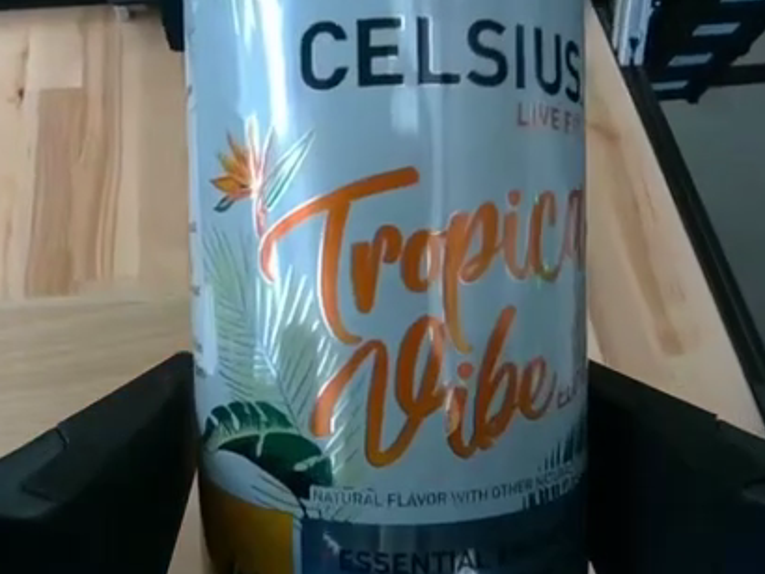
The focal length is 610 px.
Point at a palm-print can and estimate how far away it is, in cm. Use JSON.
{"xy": [385, 66], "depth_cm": 6.9}
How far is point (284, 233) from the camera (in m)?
0.07
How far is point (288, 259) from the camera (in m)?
0.07
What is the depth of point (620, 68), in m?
0.50
